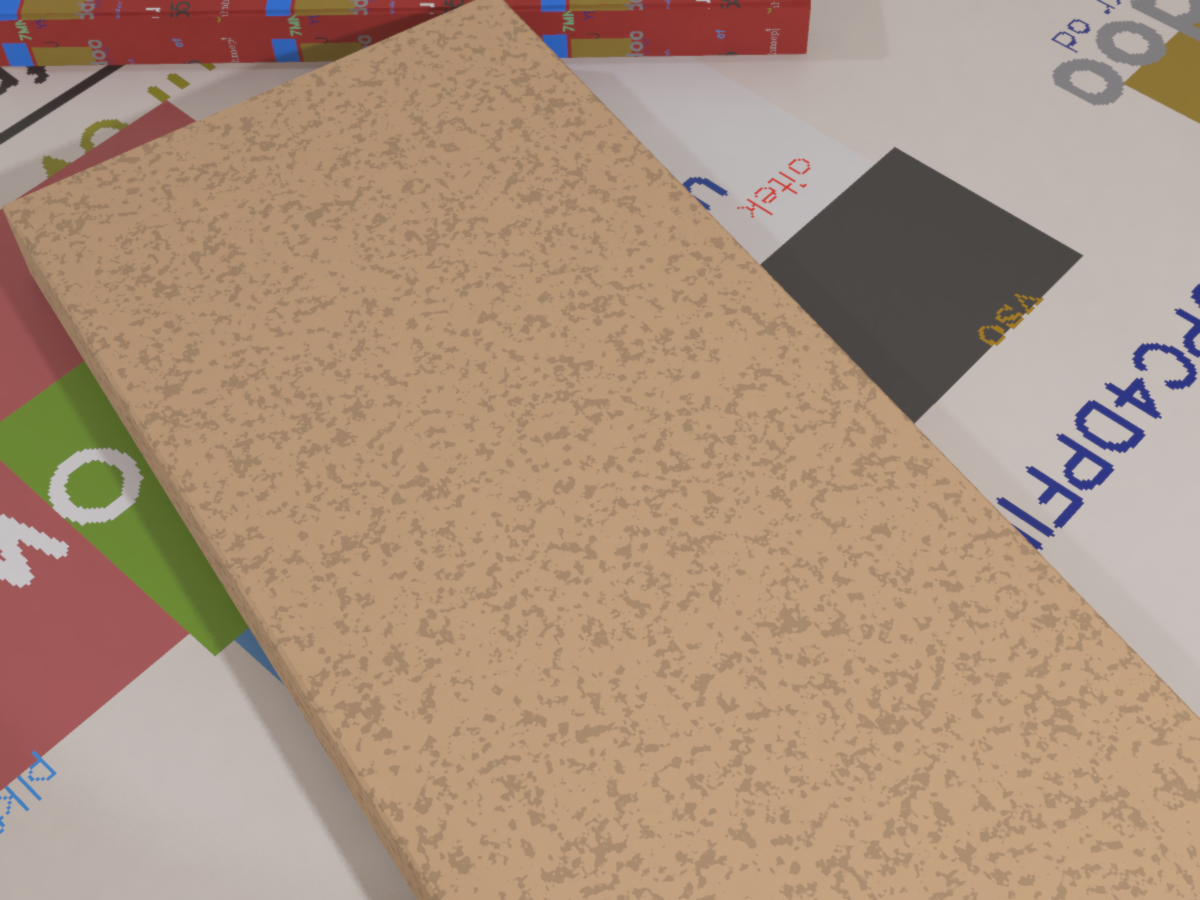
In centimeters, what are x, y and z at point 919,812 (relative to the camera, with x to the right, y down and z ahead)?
(5.0, 5.7, 26.7)

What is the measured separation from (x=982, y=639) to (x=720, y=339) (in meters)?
0.08

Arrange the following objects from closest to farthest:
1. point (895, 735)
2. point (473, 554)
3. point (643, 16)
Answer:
point (895, 735)
point (473, 554)
point (643, 16)

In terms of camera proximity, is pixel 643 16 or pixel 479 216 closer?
pixel 479 216

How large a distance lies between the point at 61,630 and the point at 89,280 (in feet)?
0.23

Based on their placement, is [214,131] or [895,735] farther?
[214,131]

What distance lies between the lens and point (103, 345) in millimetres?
327

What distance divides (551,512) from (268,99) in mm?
125

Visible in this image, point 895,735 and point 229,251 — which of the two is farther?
point 229,251

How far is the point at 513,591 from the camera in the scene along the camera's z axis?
293 mm

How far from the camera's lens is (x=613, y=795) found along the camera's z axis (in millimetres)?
270

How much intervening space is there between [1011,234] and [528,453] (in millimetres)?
127

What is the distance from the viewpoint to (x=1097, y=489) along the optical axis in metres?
0.33

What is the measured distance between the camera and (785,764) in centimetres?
27.2

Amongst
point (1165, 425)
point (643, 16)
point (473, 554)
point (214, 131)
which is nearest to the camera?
point (473, 554)

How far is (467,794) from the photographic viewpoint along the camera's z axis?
10.66 inches

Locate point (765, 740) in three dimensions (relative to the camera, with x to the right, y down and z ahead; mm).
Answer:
(27, 47, 275)

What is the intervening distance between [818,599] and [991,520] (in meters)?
0.04

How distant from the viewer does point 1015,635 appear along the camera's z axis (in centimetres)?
28.5

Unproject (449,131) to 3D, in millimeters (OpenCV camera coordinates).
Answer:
(-32, -67, 360)

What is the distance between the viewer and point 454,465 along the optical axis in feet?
1.01

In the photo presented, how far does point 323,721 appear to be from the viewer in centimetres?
28.0

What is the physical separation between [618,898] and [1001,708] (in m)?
0.07
